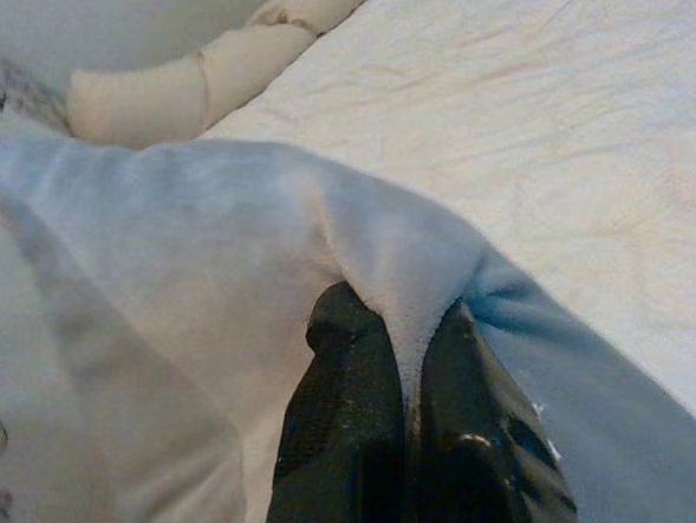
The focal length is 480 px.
Measured from the camera, the farther of point 479,288 and point 78,95 is point 78,95.
Measured from the camera, the farther of point 270,34 and point 388,254 is point 270,34.
Measured from the camera, the farther of point 411,241 and point 597,131 is point 597,131.
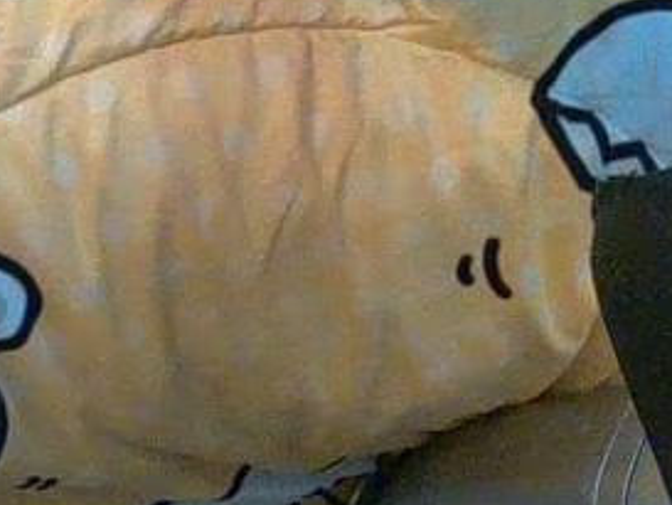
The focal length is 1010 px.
Measured from the camera, the farther of point 363,444 and point 104,247 is point 363,444.
